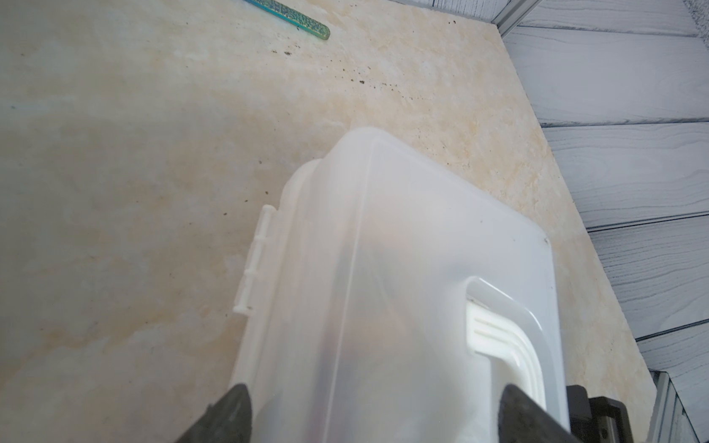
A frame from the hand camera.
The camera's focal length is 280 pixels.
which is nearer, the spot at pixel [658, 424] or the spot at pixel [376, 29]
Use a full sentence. For the spot at pixel [658, 424] versus the spot at pixel [376, 29], closer to the camera is the spot at pixel [376, 29].
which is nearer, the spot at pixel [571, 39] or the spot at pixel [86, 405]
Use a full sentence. For the spot at pixel [571, 39] versus the spot at pixel [86, 405], closer to the camera is the spot at pixel [86, 405].
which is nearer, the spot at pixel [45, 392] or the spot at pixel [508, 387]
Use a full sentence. For the spot at pixel [45, 392] versus the spot at pixel [508, 387], closer to the camera is the spot at pixel [508, 387].
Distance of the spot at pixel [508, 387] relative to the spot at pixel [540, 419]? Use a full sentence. distance from the spot at pixel [540, 419] to the spot at pixel [508, 387] is roughly 1.8 centimetres
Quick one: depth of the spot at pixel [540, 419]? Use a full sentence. The spot at pixel [540, 419] appears at a camera distance of 7.2 centimetres.
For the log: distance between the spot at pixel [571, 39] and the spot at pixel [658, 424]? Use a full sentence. The Euclidean distance from the spot at pixel [571, 39] to the spot at pixel [658, 424] measures 65.2 centimetres.
